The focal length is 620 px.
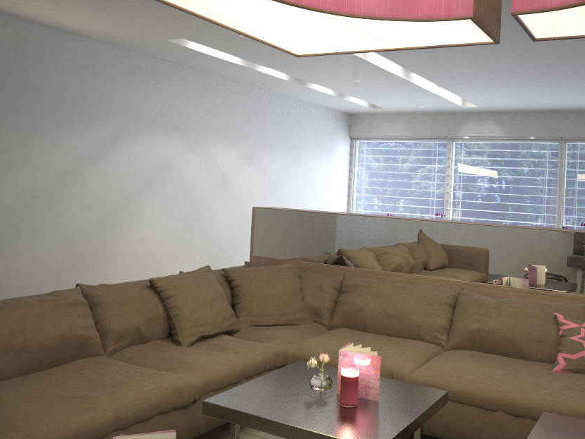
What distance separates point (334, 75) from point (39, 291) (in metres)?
3.93

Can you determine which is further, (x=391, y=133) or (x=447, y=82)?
(x=391, y=133)

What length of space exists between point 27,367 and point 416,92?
672cm

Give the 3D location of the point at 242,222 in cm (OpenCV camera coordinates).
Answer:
(-67, 4, 847)

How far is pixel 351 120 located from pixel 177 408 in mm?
8979

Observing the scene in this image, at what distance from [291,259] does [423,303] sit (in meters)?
1.05

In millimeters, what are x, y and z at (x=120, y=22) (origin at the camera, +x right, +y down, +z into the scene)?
(-1492, -1707, 5335)

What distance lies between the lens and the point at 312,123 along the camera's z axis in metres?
9.85

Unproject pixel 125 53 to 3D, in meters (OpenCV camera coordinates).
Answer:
(-1.74, -1.74, 6.47)

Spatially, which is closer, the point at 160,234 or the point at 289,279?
the point at 289,279

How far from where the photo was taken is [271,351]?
3.03m

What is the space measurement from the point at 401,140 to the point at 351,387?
8796 mm

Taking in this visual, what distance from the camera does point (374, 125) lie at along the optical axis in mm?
10735

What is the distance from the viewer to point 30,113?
5.61 metres

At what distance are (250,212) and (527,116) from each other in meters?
4.52

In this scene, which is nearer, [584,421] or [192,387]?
[584,421]

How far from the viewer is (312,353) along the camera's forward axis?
3030 mm

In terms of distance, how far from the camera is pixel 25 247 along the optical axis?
5706 mm

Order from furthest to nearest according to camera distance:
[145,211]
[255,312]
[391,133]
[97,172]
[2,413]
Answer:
1. [391,133]
2. [145,211]
3. [97,172]
4. [255,312]
5. [2,413]

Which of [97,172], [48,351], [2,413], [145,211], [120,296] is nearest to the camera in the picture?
[2,413]

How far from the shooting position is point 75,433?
6.75 feet

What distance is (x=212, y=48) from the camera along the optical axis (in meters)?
6.17

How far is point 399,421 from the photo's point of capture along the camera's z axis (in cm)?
209
